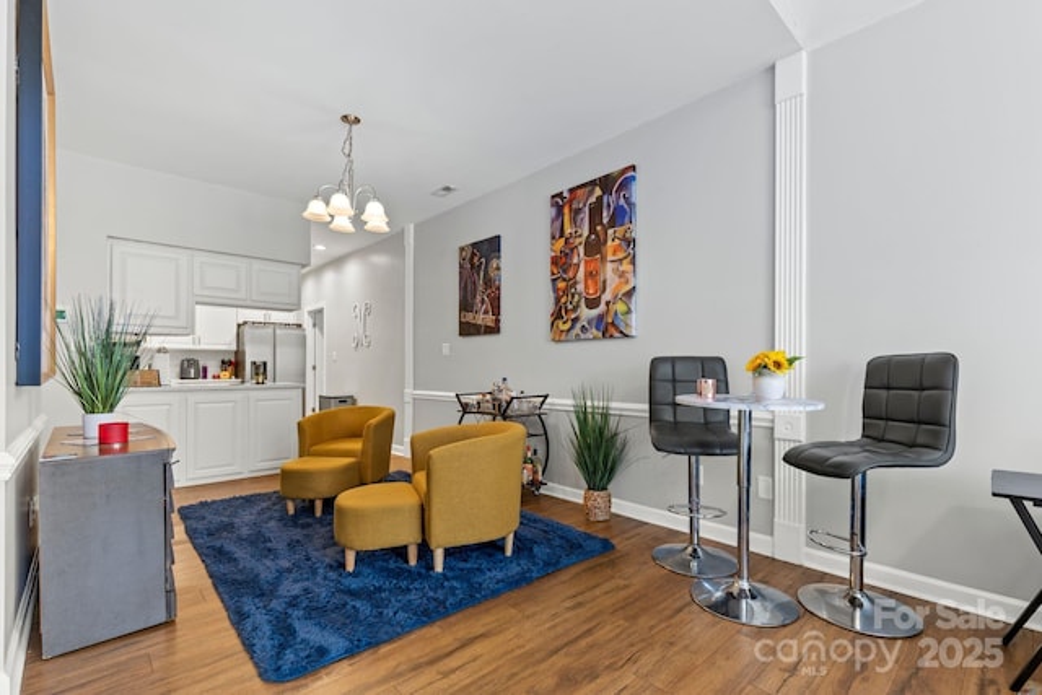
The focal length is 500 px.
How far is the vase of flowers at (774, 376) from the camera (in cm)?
220.1
